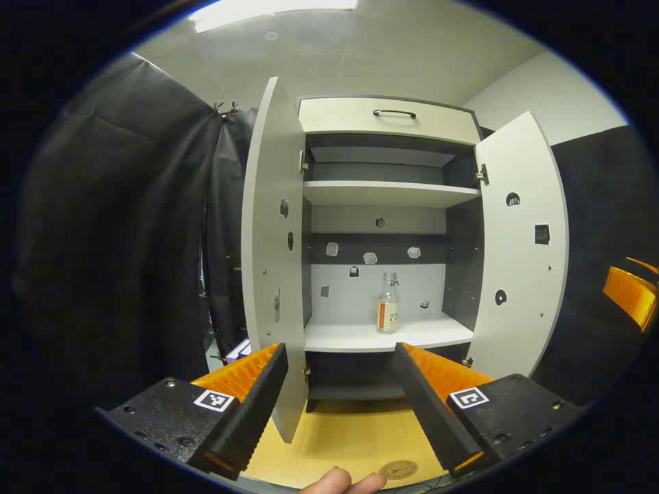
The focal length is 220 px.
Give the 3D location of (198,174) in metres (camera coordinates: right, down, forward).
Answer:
(-0.520, -0.324, 0.710)

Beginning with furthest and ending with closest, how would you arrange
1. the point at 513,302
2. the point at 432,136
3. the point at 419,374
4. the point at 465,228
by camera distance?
the point at 465,228 > the point at 432,136 > the point at 513,302 > the point at 419,374

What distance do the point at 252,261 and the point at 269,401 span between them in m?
0.171

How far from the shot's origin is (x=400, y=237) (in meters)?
0.734

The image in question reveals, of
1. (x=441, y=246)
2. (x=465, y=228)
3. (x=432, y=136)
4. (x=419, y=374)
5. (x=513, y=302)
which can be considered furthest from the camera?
(x=441, y=246)

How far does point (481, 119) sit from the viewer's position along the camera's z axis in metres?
1.347

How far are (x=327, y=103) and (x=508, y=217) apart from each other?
55.2cm

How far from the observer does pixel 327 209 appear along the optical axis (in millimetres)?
750

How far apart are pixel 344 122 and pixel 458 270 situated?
60.4cm

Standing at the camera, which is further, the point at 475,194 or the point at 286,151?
the point at 475,194

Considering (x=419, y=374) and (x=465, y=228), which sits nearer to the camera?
(x=419, y=374)

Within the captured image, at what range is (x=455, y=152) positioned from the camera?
1.709ft

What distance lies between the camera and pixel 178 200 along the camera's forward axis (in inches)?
25.32

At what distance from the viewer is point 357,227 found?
2.438 feet

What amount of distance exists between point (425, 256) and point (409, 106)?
0.562 m

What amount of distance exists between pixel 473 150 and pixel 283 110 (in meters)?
0.510

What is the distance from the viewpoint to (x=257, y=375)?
0.330ft

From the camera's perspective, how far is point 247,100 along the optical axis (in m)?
0.802

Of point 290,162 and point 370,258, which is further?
point 370,258

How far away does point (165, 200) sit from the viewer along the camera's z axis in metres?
0.589

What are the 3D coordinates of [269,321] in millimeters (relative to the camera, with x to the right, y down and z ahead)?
(-81, 113, 271)

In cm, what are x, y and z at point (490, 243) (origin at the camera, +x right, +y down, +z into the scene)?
(39.0, -1.0, 43.0)

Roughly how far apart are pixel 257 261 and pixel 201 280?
27.26 inches
